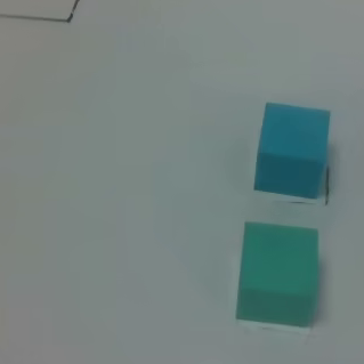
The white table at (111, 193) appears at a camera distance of 17in.
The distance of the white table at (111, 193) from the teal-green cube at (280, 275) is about 5in.
